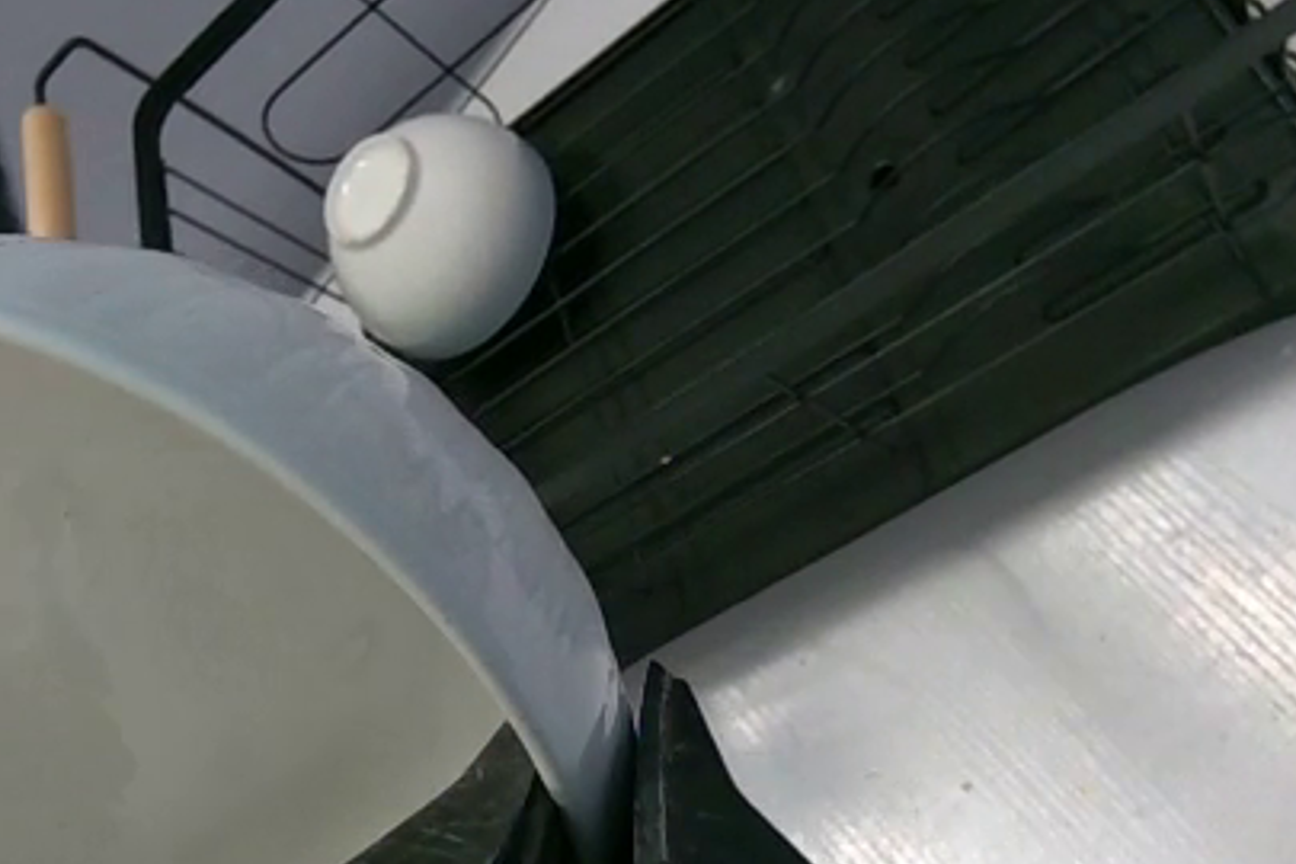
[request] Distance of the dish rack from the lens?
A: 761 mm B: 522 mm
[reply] B
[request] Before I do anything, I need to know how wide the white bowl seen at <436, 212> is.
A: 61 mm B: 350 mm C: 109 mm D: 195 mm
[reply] C
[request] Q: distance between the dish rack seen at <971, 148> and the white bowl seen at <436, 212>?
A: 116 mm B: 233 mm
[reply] B
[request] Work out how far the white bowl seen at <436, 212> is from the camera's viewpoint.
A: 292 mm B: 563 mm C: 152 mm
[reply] B
